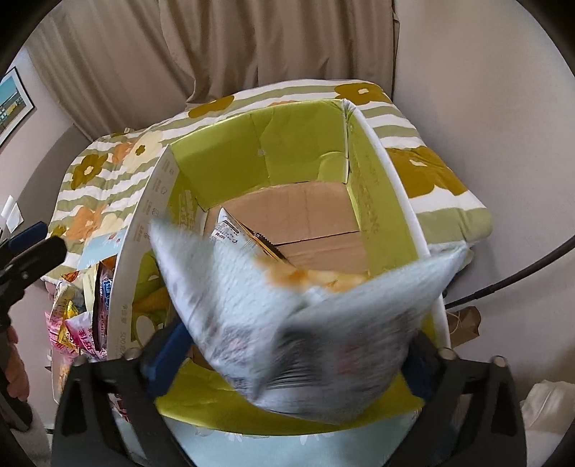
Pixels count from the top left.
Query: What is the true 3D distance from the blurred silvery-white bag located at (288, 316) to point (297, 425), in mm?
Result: It's about 85 mm.
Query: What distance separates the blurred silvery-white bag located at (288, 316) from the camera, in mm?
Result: The camera is 71 mm from the blurred silvery-white bag located at (288, 316).
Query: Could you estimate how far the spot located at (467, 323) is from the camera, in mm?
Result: Close to 558 mm.
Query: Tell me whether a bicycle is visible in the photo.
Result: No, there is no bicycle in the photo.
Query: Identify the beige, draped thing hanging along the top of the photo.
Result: It is a beige curtain.
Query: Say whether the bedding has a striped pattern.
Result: Yes, it has stripes.
